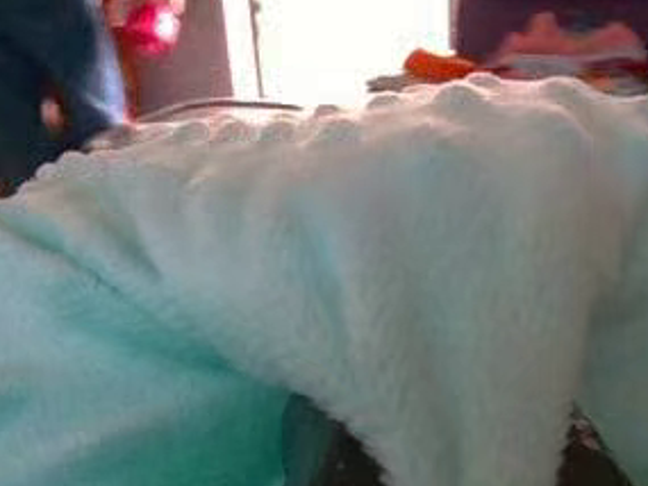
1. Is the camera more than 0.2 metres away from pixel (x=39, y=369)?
No.
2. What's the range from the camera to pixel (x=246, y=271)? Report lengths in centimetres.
The depth is 9.1 centimetres.
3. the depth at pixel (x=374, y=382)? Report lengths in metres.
I'd say 0.071 metres.
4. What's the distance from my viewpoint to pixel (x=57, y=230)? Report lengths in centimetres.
About 12.3 centimetres.
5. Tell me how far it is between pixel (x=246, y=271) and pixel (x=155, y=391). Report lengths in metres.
Looks like 0.018 metres.
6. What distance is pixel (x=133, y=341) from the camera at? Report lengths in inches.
4.1 inches from the camera.
